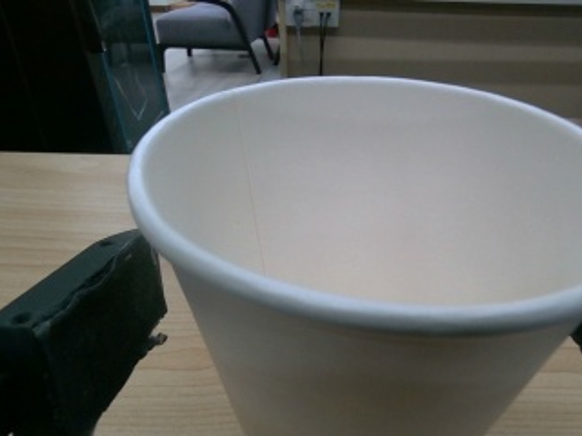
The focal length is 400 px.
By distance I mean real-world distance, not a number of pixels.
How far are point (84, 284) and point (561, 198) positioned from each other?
91 mm

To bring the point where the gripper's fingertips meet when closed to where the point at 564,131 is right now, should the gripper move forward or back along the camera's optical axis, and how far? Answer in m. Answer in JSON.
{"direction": "back", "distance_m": 0.035}

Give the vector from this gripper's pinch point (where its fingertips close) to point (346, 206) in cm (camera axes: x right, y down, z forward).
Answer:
(-0.1, -1.2, 0.8)

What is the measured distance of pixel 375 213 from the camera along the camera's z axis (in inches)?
4.70

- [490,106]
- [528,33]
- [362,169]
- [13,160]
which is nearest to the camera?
[490,106]

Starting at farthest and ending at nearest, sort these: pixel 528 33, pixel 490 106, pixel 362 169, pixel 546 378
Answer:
1. pixel 528 33
2. pixel 546 378
3. pixel 362 169
4. pixel 490 106

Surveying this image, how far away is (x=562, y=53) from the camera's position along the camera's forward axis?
122.6 cm

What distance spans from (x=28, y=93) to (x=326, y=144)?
1382 millimetres

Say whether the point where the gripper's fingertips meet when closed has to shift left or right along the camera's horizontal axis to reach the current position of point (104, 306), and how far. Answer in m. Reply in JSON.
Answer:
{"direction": "left", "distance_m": 0.050}

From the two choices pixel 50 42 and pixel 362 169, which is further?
pixel 50 42

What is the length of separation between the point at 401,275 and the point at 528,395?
79mm

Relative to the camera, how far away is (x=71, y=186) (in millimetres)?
292

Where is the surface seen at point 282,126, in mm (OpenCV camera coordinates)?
(-2, -25, 107)

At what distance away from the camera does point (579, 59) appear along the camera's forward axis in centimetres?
122.7

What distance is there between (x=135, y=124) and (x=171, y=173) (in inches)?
68.62

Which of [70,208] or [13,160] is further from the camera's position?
[13,160]

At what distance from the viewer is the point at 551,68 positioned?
125.7 centimetres

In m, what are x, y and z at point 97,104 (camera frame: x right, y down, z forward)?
(-0.632, -0.375, 1.346)

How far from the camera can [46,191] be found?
0.286 meters

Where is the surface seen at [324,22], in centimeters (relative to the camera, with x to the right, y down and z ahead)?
(11.2, -63.0, 126.2)

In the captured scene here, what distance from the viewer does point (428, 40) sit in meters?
1.266

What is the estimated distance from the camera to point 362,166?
4.51 inches

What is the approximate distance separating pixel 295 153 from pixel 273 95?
0.055 feet

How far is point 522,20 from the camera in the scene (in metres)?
1.192

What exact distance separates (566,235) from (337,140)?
62mm

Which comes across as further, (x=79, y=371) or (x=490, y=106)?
(x=490, y=106)

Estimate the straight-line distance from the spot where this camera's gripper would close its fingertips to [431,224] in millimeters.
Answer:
24
